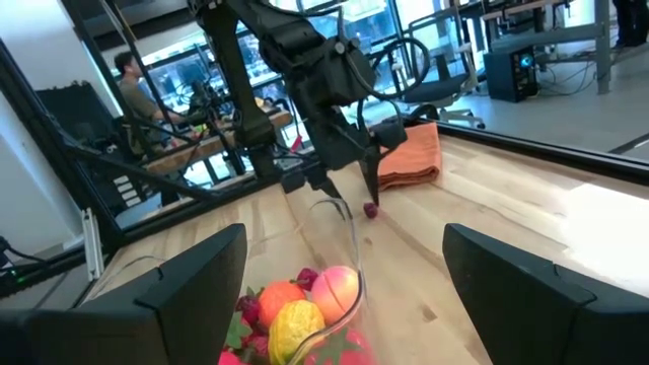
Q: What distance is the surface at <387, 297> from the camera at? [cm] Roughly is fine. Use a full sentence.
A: Relative to the camera, the surface at <387, 297> sits at a depth of 33 centimeters.
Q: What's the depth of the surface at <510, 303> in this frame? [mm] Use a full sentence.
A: The distance between the lens and the surface at <510, 303> is 77 millimeters.
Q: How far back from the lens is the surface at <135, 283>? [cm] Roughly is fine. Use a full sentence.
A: Relative to the camera, the surface at <135, 283> sits at a depth of 6 centimeters.
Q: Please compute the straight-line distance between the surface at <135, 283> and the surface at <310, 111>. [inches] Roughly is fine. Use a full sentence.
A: The vector from the surface at <135, 283> to the surface at <310, 111> has a length of 15 inches.
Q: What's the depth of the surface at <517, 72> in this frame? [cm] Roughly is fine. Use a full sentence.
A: The depth of the surface at <517, 72> is 320 centimeters.
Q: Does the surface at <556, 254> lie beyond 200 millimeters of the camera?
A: Yep
